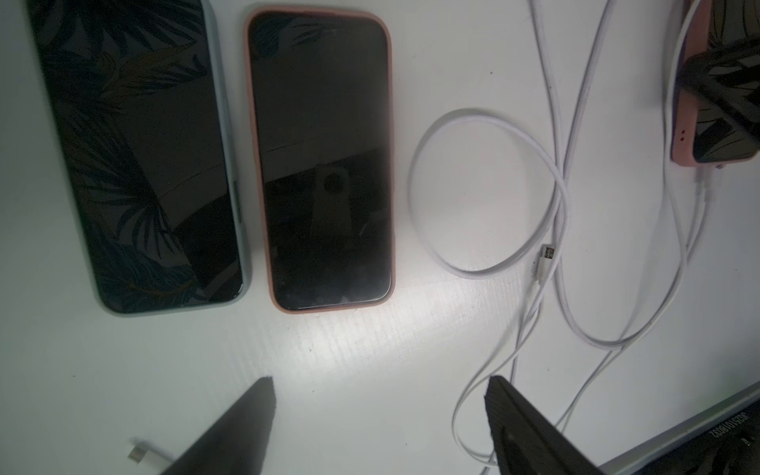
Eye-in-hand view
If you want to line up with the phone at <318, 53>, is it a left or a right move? Left.
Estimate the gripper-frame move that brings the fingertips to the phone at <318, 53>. Left by 0.031 m, up by 0.104 m, forward by 0.098 m.
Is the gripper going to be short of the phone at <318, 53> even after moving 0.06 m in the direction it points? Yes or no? Yes.
